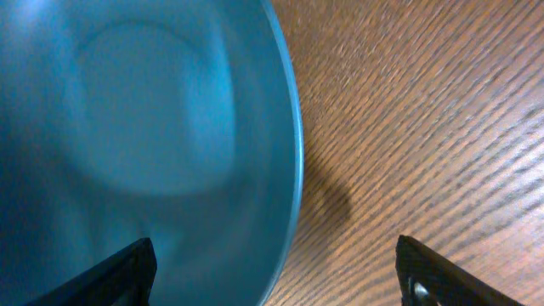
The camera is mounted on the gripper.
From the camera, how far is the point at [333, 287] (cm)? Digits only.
13.1
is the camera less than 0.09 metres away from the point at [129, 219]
No.
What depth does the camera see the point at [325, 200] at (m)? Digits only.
0.125
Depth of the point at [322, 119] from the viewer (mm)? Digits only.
119
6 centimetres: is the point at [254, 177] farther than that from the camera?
Yes.
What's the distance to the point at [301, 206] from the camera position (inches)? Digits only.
5.1
